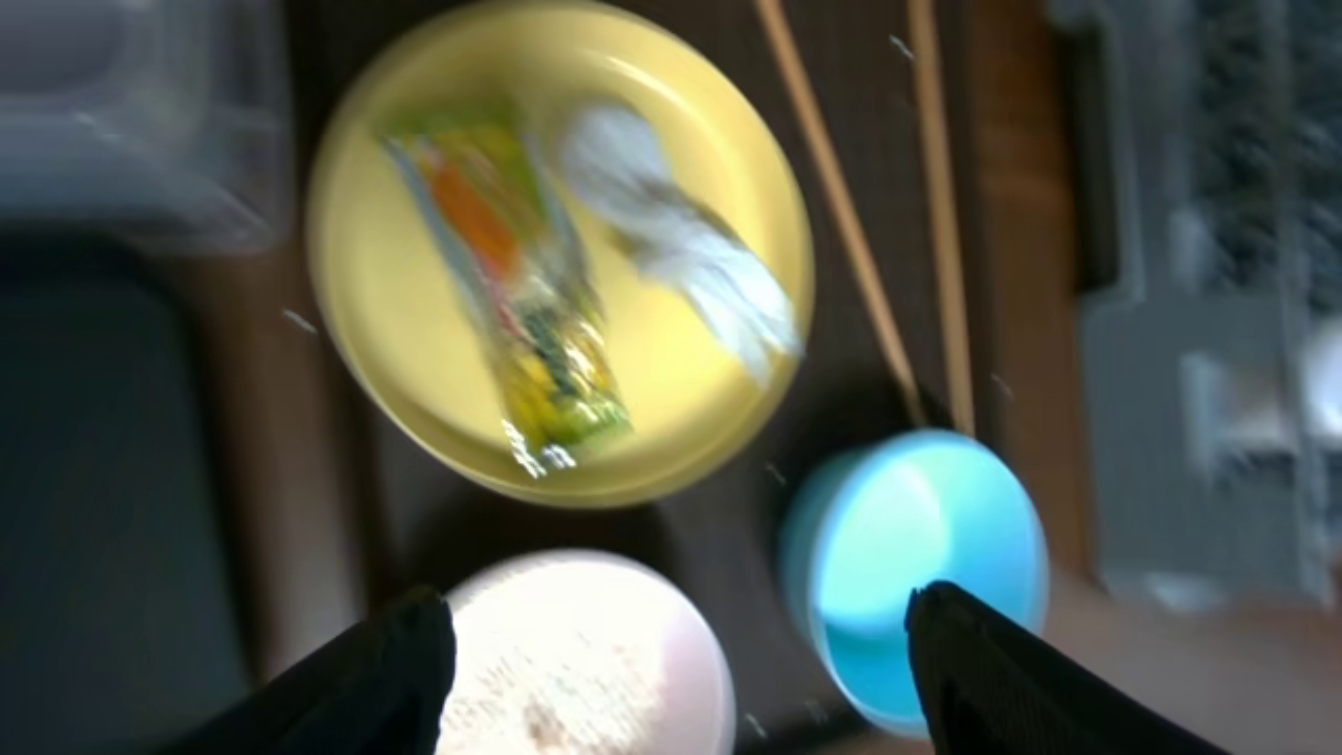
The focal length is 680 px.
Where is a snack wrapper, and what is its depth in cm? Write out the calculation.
Position in the image: (464, 147)
Edges: (447, 110), (587, 445)
Size in the image = sqrt((587 - 447)^2 + (445 - 110)^2) = 363 px
Actual size: about 13.2 cm
Distance = focal length * actual size / size in the image = 680 * 13.2 / 363 = 24.7 cm
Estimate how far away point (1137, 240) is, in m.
0.343
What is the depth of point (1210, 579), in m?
0.324
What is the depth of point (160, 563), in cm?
21.6
